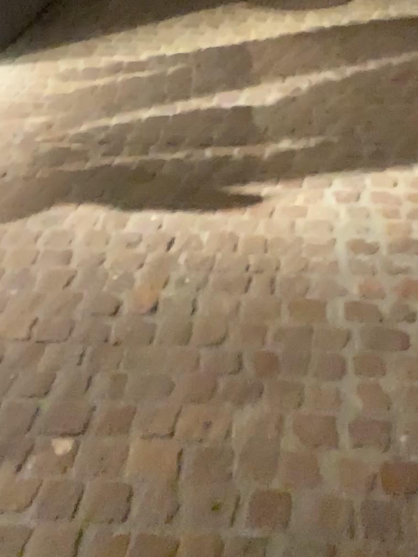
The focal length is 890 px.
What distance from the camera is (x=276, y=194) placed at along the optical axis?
113 inches

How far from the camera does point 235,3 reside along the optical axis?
186 inches

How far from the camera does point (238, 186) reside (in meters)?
2.92

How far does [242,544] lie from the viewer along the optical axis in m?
1.69

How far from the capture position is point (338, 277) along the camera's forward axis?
244 centimetres

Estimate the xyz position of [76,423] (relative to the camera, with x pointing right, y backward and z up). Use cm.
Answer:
(-29, -200, -31)

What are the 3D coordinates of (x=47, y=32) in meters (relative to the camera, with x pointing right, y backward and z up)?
(-0.81, -4.39, 1.23)

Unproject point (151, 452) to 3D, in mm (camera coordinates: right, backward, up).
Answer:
(-118, -1907, -360)

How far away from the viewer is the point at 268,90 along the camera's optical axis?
3.64 meters

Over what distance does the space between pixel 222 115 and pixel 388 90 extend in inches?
28.6

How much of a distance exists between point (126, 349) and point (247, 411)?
0.38 meters

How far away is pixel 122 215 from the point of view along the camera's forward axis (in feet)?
9.08

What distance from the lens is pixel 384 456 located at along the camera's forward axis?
1864mm

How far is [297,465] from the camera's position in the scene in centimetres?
186
